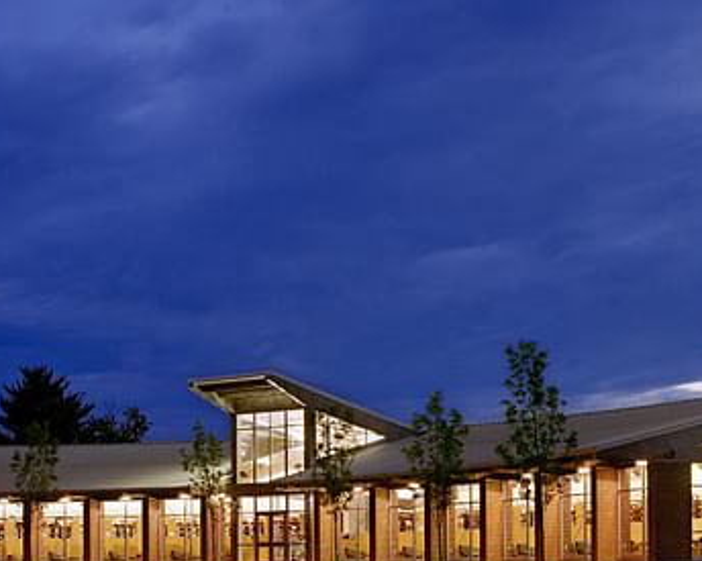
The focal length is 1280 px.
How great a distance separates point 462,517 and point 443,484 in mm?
8587

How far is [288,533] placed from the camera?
54.4m

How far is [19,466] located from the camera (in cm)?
5961

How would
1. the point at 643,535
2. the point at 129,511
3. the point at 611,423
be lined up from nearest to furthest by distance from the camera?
the point at 643,535 → the point at 611,423 → the point at 129,511

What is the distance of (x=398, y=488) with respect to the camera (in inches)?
1920

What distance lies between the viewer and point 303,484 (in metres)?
50.3

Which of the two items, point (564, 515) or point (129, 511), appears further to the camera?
point (129, 511)

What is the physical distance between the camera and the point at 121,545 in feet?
188

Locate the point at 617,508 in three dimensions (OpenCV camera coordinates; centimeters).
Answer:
(826, 709, 3952)

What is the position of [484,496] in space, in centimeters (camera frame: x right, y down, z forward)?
(467, 756, 4459)

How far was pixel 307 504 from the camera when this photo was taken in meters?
53.5

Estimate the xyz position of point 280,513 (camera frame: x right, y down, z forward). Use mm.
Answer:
(-3007, 9961, 54773)

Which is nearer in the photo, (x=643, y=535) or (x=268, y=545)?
(x=643, y=535)

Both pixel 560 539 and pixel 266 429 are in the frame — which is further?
pixel 266 429

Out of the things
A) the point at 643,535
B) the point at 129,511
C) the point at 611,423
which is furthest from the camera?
the point at 129,511

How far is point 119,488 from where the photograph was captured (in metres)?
55.3

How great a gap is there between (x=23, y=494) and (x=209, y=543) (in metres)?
8.01

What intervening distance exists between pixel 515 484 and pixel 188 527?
1829cm

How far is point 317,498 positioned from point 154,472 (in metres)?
10.2

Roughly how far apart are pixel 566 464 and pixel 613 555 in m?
3.80

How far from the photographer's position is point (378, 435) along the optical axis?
5731cm

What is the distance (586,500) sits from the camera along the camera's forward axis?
136ft

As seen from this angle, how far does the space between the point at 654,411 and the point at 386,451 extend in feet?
38.3
